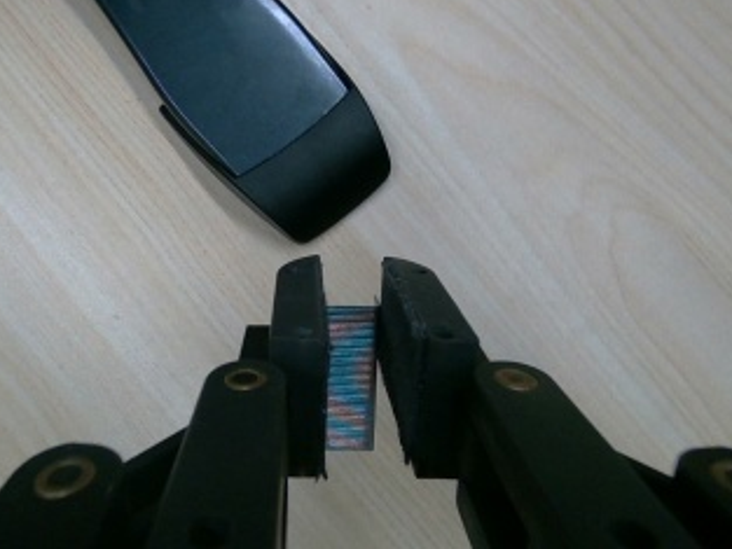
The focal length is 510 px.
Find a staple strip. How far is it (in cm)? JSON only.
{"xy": [351, 379], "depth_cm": 10.0}
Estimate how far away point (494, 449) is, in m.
0.063
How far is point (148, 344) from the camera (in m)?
0.155
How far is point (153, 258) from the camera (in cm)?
15.8
